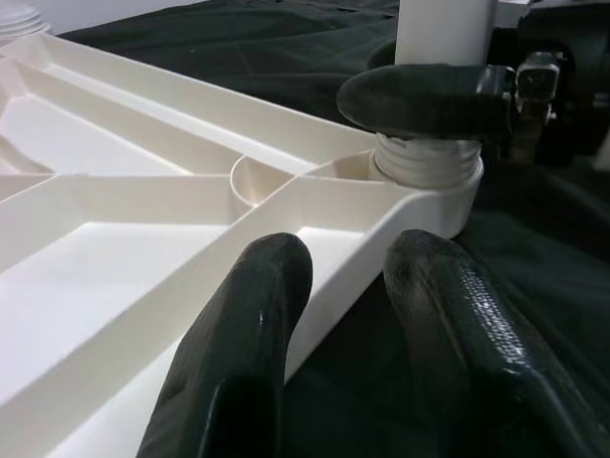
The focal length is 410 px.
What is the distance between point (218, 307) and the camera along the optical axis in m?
0.067

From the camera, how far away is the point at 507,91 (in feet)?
0.427

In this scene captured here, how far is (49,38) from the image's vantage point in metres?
0.373

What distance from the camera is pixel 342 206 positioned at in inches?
7.09

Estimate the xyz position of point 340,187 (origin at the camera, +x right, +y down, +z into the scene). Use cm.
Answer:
(1.5, -1.8, 17.7)

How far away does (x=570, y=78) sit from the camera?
128 mm

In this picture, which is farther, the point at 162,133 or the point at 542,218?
the point at 162,133

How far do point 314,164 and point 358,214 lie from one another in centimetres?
5.2

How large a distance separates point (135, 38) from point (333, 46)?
220mm

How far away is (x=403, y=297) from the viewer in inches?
3.33

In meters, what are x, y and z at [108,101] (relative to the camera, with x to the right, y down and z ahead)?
(-0.130, -0.084, 0.268)

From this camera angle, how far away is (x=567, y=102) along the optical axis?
131 millimetres

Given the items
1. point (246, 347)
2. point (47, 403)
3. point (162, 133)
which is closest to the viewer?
point (246, 347)

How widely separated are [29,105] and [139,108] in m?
0.106

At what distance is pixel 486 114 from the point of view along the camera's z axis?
13.5 centimetres

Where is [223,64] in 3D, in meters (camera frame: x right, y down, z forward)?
(-0.072, -0.145, 0.360)

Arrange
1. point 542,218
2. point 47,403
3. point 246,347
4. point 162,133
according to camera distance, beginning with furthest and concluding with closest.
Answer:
1. point 162,133
2. point 542,218
3. point 47,403
4. point 246,347

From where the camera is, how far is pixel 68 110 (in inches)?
11.92

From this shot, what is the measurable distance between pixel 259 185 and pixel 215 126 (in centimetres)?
8.2

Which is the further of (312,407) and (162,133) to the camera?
(162,133)

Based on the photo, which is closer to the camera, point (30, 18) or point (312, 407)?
point (312, 407)

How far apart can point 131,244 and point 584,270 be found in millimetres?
196

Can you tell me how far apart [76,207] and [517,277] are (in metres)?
0.202
